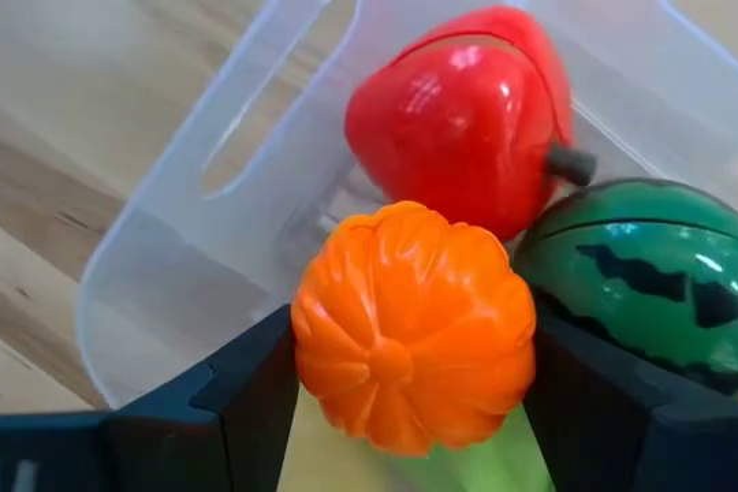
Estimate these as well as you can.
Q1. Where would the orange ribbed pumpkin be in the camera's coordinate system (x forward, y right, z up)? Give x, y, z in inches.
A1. (3.1, 0.3, -0.5)

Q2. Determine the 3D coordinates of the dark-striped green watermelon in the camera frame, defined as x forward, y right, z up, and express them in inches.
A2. (3.4, 2.3, -0.3)

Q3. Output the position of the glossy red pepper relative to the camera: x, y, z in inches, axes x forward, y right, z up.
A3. (3.9, 0.9, 1.1)

